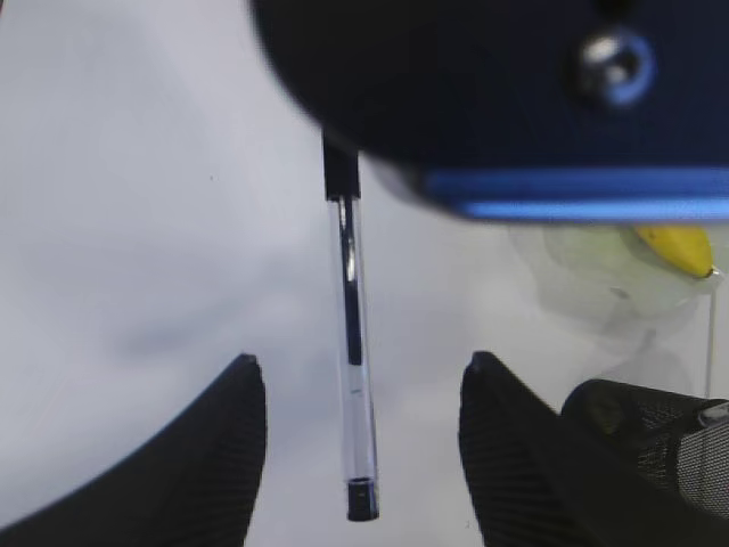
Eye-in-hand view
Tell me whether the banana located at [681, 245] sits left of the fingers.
No.
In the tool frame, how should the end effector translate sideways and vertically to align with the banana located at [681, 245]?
Right by 252 millimetres; down by 102 millimetres.
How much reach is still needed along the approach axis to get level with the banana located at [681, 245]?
Roughly 291 millimetres.
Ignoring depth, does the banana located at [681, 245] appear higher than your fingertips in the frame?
Yes.
